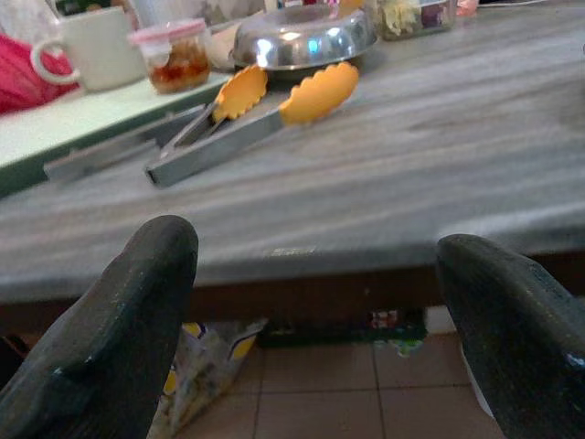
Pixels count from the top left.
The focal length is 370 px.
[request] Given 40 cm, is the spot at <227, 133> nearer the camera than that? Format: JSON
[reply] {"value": true}
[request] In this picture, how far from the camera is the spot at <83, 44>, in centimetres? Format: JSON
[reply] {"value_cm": 43.3}
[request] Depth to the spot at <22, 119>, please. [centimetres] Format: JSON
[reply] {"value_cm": 41.8}
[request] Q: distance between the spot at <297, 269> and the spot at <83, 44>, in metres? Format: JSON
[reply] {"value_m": 0.418}
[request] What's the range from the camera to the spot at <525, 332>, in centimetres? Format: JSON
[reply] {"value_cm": 6.7}
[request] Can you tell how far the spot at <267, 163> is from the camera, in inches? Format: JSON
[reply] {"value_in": 10.5}
